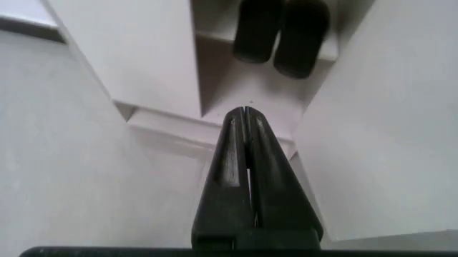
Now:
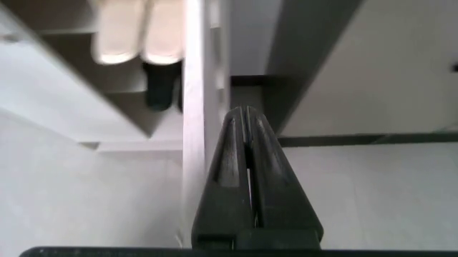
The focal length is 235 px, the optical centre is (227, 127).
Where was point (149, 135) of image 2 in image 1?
[203, 112]
